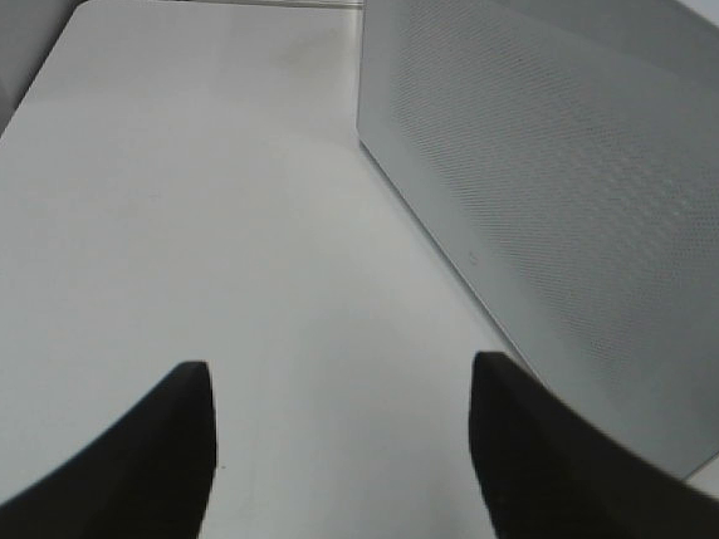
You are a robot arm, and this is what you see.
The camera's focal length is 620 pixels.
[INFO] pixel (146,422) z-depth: 0.09 metres
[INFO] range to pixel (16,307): 0.42 metres
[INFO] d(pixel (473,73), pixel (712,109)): 0.15 metres
